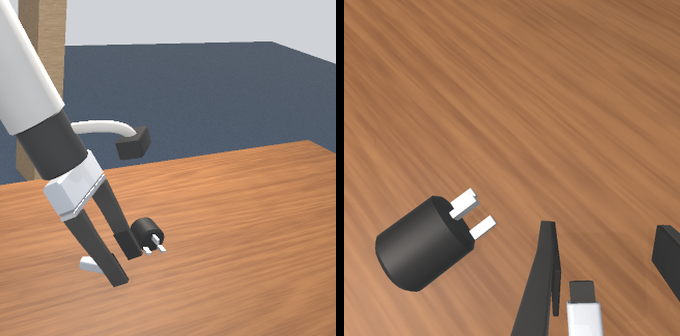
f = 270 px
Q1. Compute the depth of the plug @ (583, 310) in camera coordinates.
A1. Close to 5.3in.

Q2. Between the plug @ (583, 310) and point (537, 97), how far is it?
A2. Roughly 5.6in.

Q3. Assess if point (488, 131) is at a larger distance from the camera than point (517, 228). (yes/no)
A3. yes

